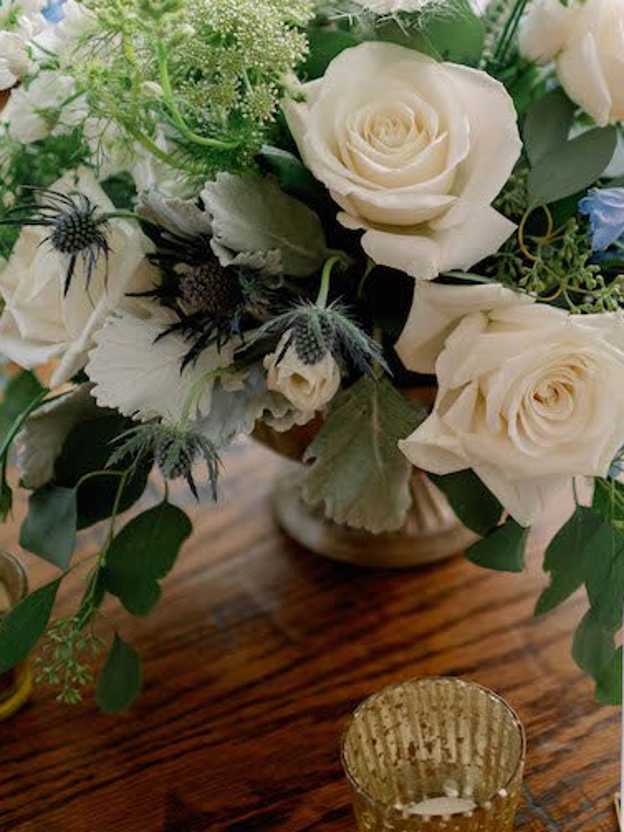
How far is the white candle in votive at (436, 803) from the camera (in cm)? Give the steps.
Edge pixels: (407, 812), (474, 800)
Real span ≈ 3.2 cm
Span in pixels = sqrt((474 - 407)^2 + (812 - 800)^2) = 68 px
Focal length ≈ 1760 px
Distance = focal length * real span / span in pixels = 1760 * 3.2 / 68 = 82.8 cm
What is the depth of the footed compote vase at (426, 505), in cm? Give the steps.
Edge pixels: (253, 436), (467, 548)
Real span ≈ 14.4 cm
Span in pixels = sqrt((467 - 253)^2 + (548 - 436)^2) = 242 px
Distance = focal length * real span / span in pixels = 1760 * 14.4 / 242 = 104.7 cm
